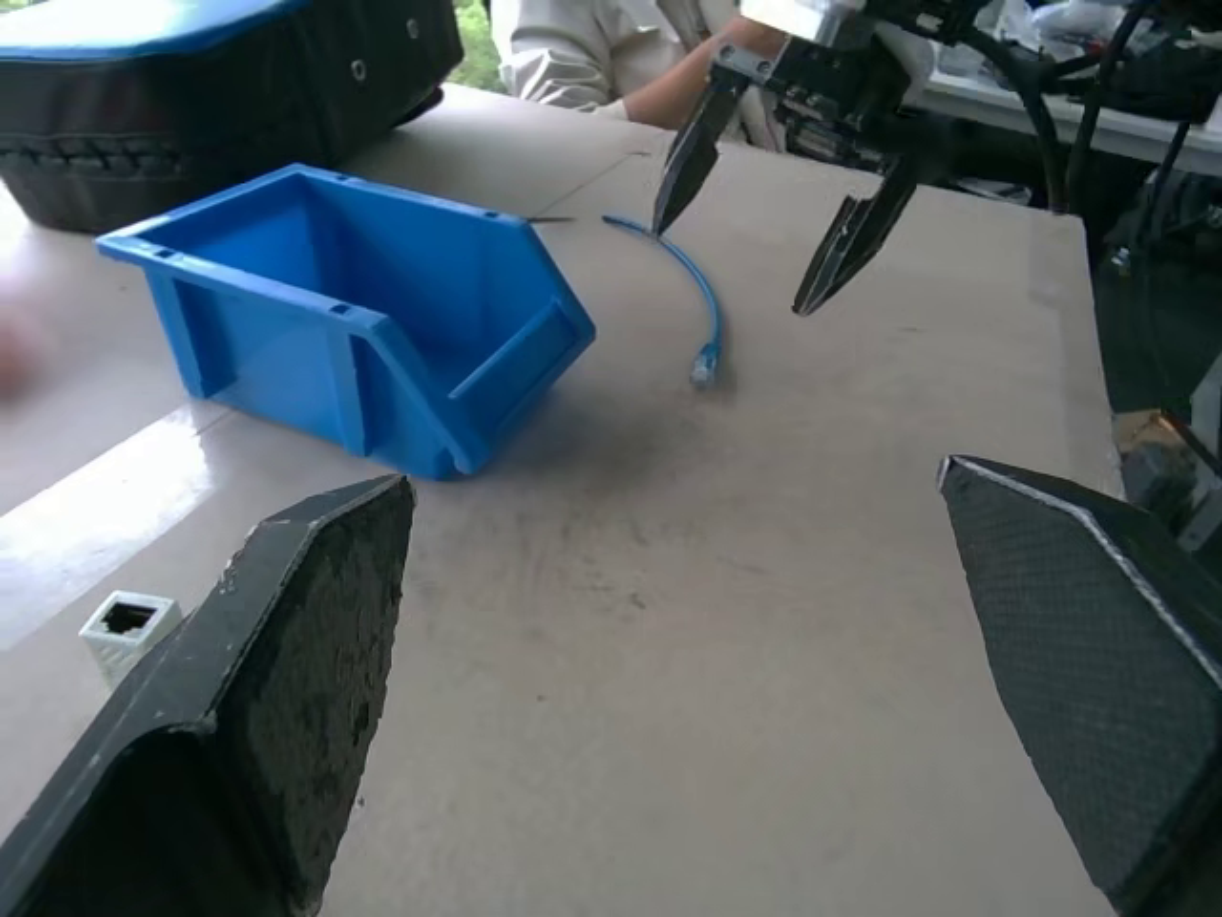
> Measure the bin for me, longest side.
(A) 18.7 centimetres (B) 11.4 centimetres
A
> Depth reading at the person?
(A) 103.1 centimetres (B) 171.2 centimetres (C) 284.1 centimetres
A
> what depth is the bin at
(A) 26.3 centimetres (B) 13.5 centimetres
A
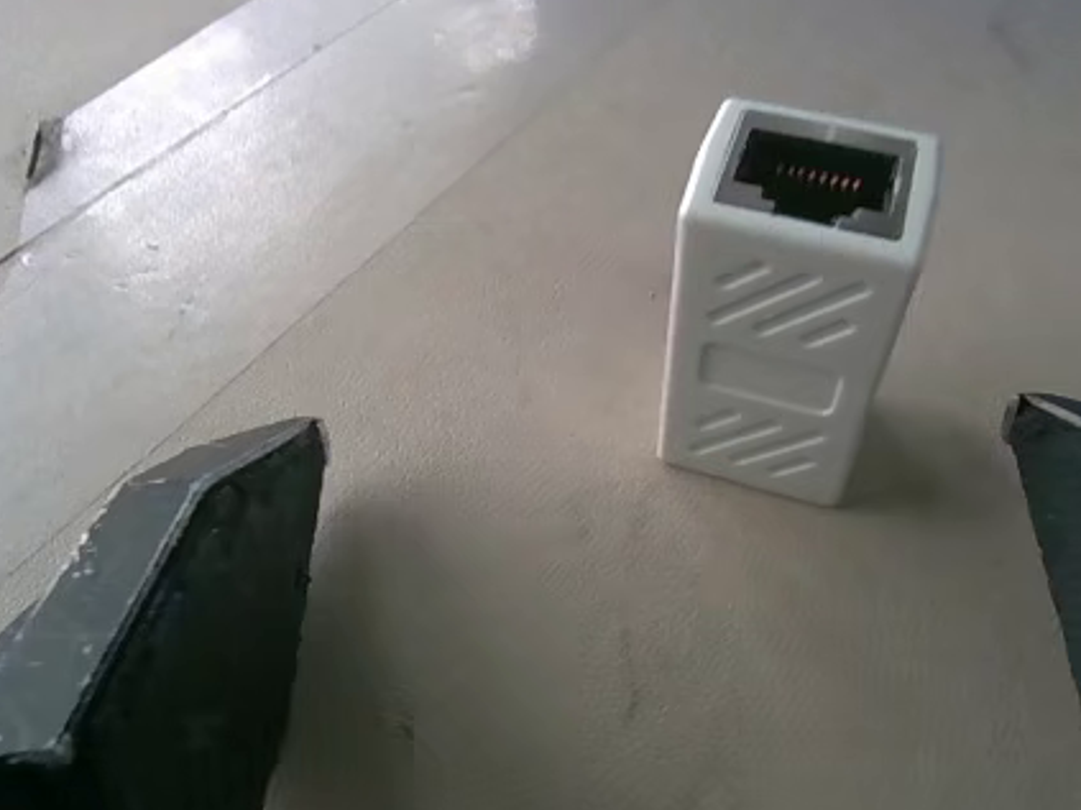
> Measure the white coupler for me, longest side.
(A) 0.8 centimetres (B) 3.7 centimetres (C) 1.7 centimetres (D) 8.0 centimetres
B
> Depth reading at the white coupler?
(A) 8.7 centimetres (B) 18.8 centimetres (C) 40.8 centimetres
A
